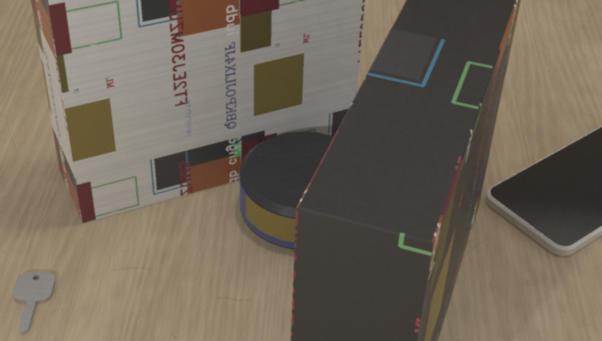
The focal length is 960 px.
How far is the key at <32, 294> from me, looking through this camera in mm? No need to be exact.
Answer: 566 mm
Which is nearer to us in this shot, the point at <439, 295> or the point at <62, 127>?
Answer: the point at <439, 295>
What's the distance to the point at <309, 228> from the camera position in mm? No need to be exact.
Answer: 384 mm
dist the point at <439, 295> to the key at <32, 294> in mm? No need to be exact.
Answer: 245 mm
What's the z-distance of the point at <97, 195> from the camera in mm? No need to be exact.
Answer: 608 mm
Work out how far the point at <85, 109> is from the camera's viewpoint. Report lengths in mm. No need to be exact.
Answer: 565 mm
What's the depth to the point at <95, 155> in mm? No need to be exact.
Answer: 588 mm
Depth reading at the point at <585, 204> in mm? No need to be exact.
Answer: 635 mm
